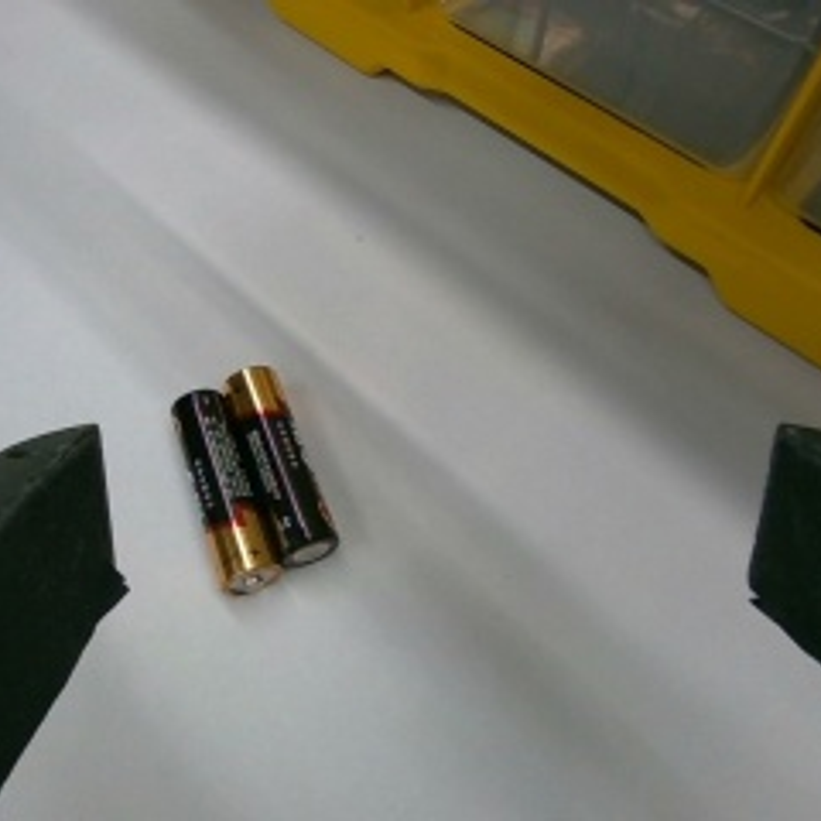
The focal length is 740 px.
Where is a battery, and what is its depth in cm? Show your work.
Location: (237, 531)
Edges: (194, 391), (255, 590)
Span in the image = √((255 - 194)² + (590 - 391)²) = 208 px
Real span ≈ 5.0 cm
Distance = focal length × real span / span in the image = 740 × 5.0 / 208 = 17.8 cm
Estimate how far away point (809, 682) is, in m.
0.153
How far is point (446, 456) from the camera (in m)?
0.182
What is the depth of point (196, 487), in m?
0.170
